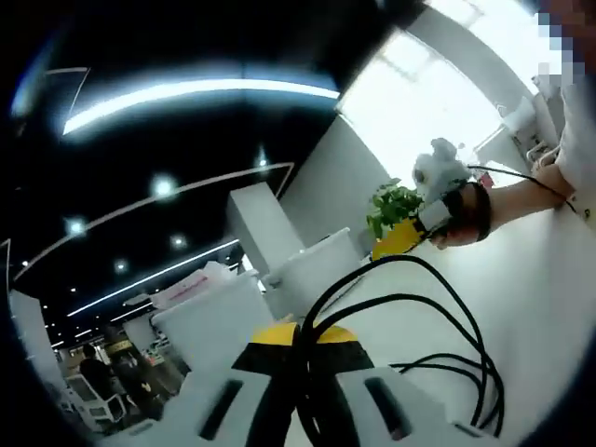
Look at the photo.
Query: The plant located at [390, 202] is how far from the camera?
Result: 90cm
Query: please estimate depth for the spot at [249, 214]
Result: 296cm
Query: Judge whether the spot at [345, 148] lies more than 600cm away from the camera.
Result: No
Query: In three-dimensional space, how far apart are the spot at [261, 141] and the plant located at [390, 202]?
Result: 247cm
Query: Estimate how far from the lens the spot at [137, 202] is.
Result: 194cm
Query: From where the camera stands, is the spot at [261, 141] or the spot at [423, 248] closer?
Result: The spot at [423, 248]
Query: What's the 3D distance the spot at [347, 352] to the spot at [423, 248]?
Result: 72cm
